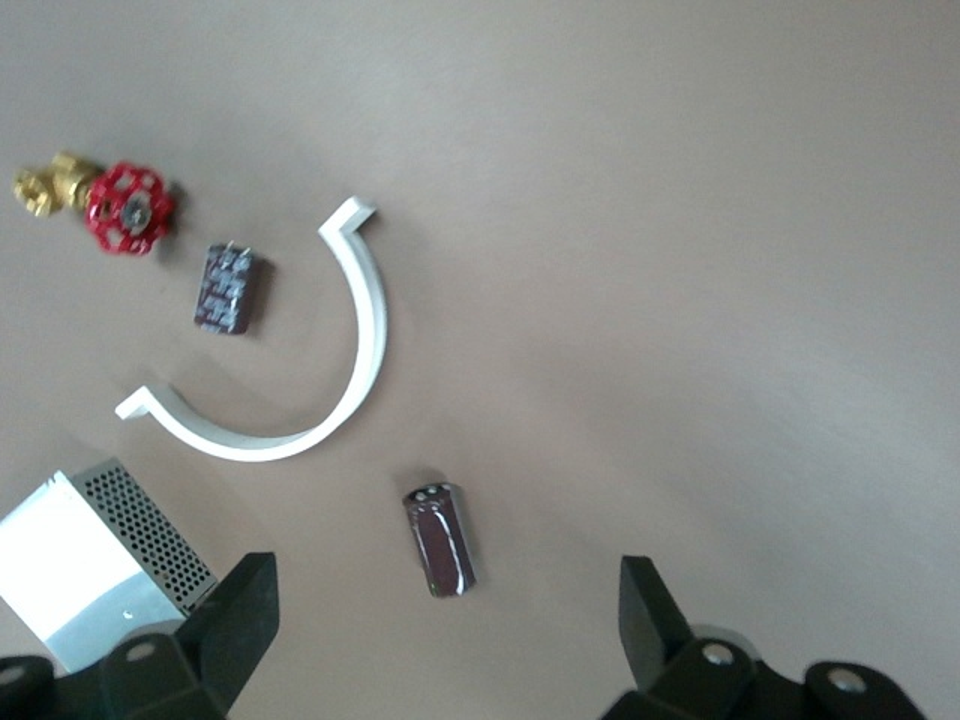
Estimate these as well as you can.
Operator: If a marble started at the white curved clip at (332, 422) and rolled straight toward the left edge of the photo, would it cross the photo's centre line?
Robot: no
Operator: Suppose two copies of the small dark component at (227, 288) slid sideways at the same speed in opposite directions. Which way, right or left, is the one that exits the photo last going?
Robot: right
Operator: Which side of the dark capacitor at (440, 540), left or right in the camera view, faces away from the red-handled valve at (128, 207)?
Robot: right
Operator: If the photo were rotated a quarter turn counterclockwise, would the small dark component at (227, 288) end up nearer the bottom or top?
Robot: bottom
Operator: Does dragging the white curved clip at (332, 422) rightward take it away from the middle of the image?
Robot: no
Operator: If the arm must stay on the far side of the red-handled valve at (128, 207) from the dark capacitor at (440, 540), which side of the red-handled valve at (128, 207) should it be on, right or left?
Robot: left
